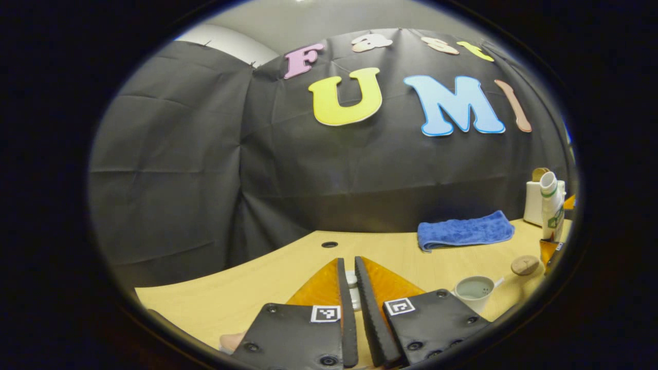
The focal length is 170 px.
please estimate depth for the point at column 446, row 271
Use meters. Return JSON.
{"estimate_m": 0.26}
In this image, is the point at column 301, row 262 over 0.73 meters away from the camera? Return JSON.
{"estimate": false}
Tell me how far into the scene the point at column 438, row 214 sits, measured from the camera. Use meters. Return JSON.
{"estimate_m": 0.53}
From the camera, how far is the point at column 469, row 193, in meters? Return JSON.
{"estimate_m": 0.44}
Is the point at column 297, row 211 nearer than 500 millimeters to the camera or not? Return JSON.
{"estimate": false}
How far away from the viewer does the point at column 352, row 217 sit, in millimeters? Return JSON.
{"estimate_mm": 677}
